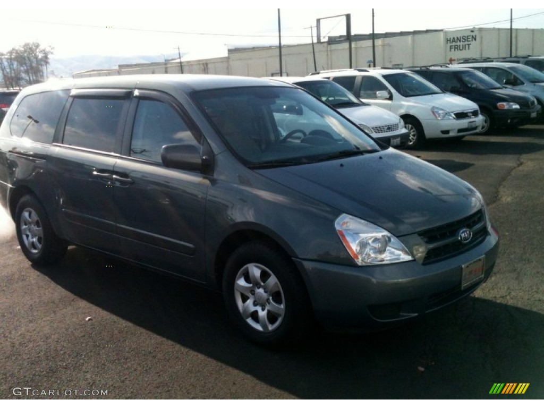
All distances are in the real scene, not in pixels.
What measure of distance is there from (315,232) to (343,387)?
91 cm

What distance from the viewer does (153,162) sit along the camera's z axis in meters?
4.55

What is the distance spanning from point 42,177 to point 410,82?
31.9ft

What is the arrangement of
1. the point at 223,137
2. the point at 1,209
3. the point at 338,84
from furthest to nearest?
the point at 338,84 > the point at 1,209 > the point at 223,137

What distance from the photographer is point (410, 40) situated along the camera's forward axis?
4622cm

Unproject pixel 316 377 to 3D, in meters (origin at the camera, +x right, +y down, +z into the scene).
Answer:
(0.27, 1.04, 3.60)

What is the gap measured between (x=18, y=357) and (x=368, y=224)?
2486 mm

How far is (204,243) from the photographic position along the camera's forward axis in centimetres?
417

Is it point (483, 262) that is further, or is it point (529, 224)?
point (529, 224)

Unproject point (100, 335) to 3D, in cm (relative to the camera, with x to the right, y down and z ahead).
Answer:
(-123, 94, 431)

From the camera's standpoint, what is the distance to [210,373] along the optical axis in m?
3.71

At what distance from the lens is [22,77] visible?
93.5 ft

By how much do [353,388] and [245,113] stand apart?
86.5 inches

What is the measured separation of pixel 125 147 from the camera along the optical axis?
4.80 m

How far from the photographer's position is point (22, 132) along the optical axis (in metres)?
6.00

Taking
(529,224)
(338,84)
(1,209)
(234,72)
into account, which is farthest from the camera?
(234,72)

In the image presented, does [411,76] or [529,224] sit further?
[411,76]

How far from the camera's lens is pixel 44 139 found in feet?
18.5

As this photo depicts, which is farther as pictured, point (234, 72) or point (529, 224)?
point (234, 72)

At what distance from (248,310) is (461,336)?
4.76 feet

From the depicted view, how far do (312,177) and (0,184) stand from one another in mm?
3814

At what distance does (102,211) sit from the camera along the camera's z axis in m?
4.93

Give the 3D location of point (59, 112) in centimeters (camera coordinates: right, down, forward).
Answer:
(-198, -85, 557)
